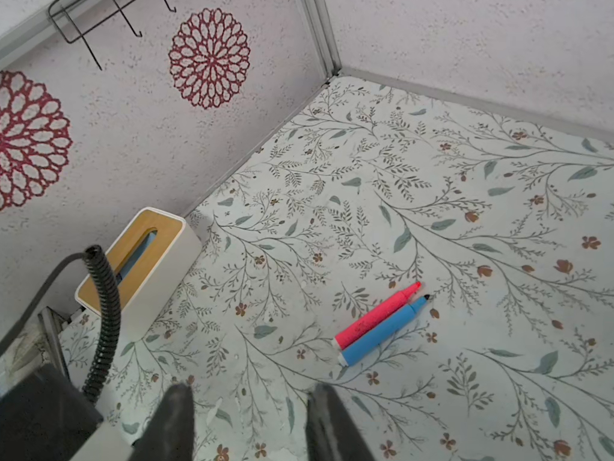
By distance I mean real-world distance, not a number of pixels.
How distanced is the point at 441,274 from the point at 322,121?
363mm

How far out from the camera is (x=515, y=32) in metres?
0.569

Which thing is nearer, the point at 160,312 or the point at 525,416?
the point at 525,416

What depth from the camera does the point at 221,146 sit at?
2.610 ft

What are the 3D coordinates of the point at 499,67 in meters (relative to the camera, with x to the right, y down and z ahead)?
(0.283, -0.232, 0.622)

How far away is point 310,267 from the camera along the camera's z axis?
0.574 metres

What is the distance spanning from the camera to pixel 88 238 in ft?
2.267

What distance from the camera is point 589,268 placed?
0.471 metres

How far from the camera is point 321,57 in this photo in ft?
2.829

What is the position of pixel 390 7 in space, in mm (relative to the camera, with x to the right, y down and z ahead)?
(141, -359, 676)

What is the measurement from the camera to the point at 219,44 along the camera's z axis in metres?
0.693

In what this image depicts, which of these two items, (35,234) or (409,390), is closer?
(409,390)

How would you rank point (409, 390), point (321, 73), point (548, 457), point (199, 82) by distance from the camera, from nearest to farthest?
point (548, 457)
point (409, 390)
point (199, 82)
point (321, 73)

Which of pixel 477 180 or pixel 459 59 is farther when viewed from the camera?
pixel 459 59

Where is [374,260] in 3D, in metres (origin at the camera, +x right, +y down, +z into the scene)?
(0.083, 0.032, 0.551)

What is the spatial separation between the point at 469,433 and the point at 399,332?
0.348ft

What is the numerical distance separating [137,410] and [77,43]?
495mm

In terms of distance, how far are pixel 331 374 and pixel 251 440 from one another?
0.110m

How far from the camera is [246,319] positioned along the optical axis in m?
0.556

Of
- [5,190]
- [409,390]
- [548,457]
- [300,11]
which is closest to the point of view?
[548,457]

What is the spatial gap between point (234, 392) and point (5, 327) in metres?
0.465

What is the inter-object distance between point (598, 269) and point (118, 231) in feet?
2.301

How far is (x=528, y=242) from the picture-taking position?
1.655 ft
